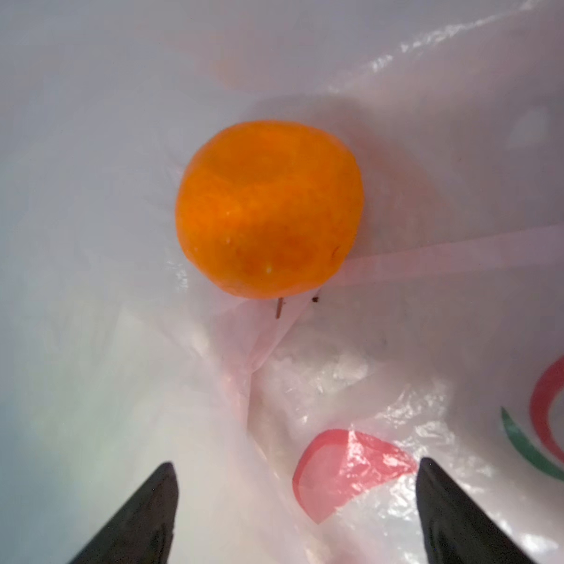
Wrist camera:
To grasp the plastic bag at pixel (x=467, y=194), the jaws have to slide right.
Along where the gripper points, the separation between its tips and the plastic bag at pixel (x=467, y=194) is 0.043 metres.
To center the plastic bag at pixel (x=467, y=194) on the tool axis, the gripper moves 0.058 metres to the right and 0.068 metres up.
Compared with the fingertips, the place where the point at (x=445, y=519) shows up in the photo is lower.
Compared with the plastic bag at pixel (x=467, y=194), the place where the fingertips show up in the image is lower.
